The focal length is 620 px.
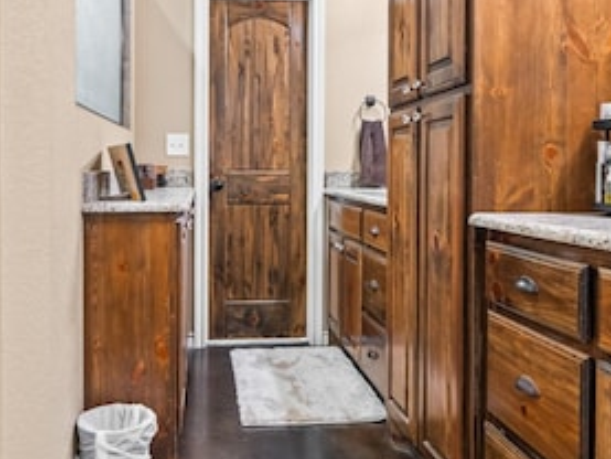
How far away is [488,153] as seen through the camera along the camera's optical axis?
167 cm

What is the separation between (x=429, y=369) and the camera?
6.71 ft

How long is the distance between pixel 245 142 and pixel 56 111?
2.24 m

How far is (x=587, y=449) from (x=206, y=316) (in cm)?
275

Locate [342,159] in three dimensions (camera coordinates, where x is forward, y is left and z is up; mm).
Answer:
(3891, -226, 447)

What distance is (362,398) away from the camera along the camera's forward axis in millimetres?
2983

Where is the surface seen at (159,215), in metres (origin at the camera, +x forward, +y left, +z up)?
(2.05, 0.49, 0.05)

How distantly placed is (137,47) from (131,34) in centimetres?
19

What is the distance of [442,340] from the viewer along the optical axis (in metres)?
1.91

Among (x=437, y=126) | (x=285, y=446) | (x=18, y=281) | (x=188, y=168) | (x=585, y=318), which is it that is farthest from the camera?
(x=188, y=168)

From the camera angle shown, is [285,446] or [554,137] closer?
[554,137]

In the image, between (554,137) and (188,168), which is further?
(188,168)

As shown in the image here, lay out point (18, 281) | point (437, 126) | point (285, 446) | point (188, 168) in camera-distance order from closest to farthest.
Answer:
point (18, 281) < point (437, 126) < point (285, 446) < point (188, 168)

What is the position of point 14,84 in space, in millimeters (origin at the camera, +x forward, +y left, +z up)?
(1463, 714, 356)

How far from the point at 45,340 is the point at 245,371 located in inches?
72.3

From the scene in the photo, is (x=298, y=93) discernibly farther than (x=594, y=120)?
Yes

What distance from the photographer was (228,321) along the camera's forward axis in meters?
3.90

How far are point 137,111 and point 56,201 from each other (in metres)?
2.10

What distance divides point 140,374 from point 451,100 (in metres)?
1.34

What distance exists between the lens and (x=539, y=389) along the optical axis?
1.44 meters

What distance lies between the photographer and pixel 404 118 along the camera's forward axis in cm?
222

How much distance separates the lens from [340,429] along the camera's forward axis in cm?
265

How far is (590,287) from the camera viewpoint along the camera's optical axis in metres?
1.28
